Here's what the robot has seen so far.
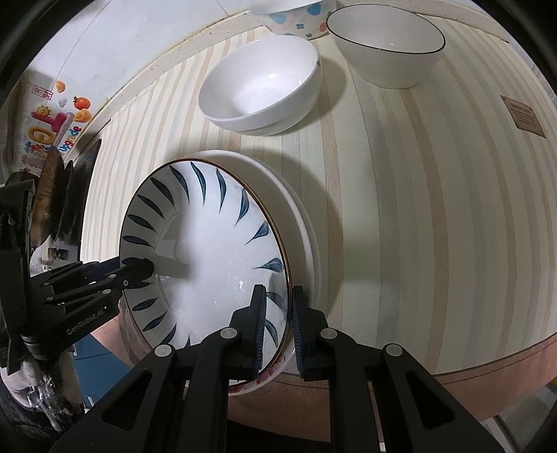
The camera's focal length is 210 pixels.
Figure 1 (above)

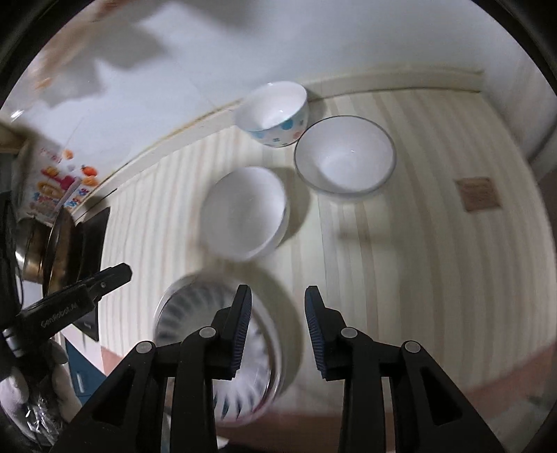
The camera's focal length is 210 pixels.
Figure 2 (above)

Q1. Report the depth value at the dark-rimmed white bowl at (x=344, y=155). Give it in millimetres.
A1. 279 millimeters.

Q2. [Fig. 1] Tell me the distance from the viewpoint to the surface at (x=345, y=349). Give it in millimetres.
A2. 66 millimeters.

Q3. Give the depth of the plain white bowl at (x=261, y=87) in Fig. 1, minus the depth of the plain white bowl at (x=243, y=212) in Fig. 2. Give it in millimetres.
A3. -100 millimeters.

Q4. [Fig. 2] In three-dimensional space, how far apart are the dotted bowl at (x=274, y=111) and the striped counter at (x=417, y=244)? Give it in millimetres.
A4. 323 millimeters.

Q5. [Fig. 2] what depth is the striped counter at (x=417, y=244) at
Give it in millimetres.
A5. 214 millimeters.

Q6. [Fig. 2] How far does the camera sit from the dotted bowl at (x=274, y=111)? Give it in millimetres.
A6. 350 millimeters.

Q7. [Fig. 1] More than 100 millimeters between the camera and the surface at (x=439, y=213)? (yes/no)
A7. Yes.

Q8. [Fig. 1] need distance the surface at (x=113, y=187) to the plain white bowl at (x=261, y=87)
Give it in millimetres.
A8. 320 millimeters.

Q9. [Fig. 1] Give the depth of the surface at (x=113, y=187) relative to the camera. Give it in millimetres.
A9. 310 millimeters.

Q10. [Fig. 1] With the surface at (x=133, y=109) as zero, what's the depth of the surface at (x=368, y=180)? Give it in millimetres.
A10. -193 millimeters.

